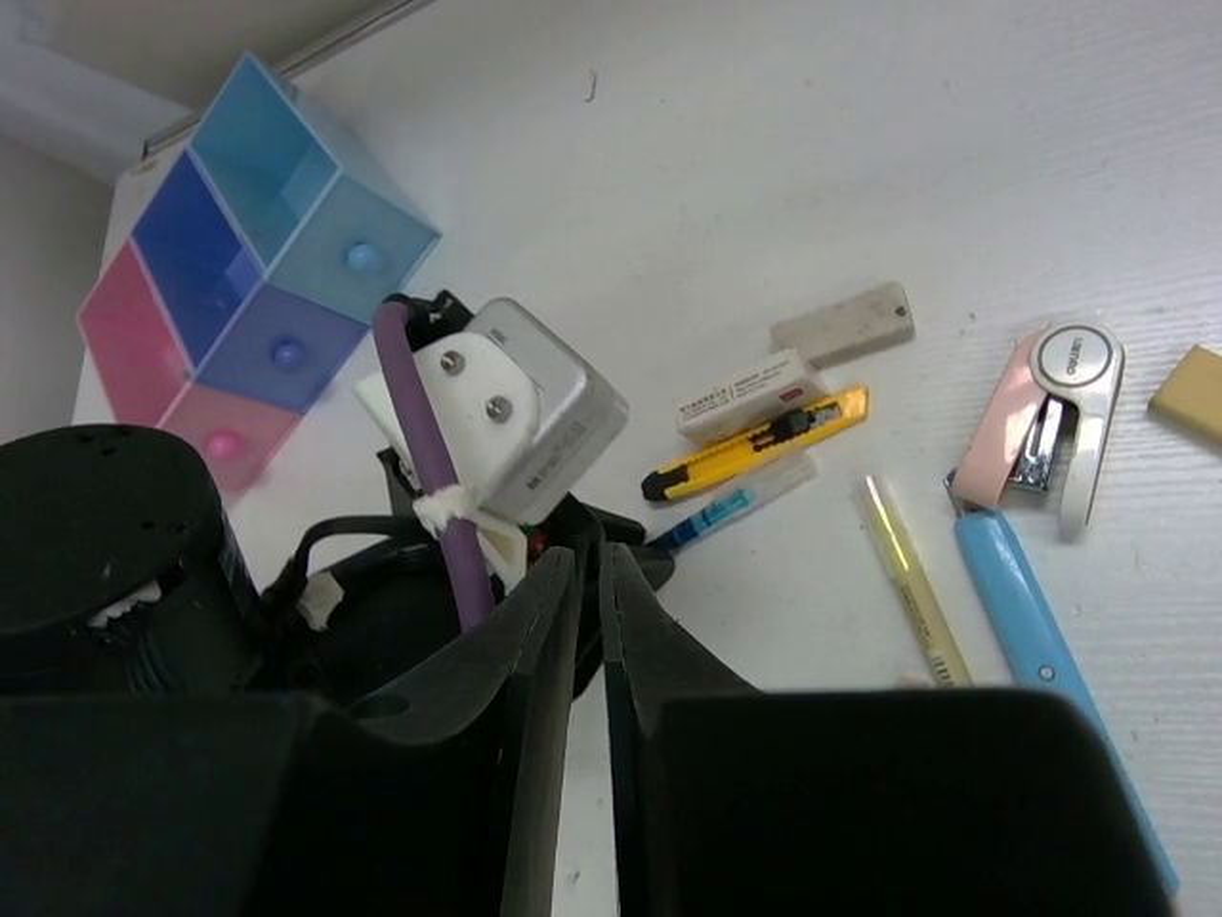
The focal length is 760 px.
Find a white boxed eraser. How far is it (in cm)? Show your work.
Pixel: (778, 383)
Edges: (677, 427), (810, 370)
Span in pixels = √((810 - 677)² + (427 - 370)²) = 145 px
True span ≈ 5.7 cm
Depth = focal length × true span / span in pixels = 760 × 5.7 / 145 = 29.9 cm
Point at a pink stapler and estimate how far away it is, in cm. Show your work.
Pixel: (1072, 363)
Edges: (1024, 488), (1081, 324)
Span in pixels = √((1081 - 1024)² + (488 - 324)²) = 174 px
True span ≈ 5.6 cm
Depth = focal length × true span / span in pixels = 760 × 5.6 / 174 = 24.5 cm
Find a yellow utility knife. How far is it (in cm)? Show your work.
Pixel: (799, 428)
Edges: (644, 494), (868, 399)
Span in pixels = √((868 - 644)² + (494 - 399)²) = 243 px
True span ≈ 10.0 cm
Depth = focal length × true span / span in pixels = 760 × 10.0 / 243 = 31.3 cm
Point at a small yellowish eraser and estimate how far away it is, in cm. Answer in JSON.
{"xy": [1190, 396], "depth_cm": 23.4}
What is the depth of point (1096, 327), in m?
0.239
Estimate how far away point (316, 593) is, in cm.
21.1
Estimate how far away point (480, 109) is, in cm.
45.5
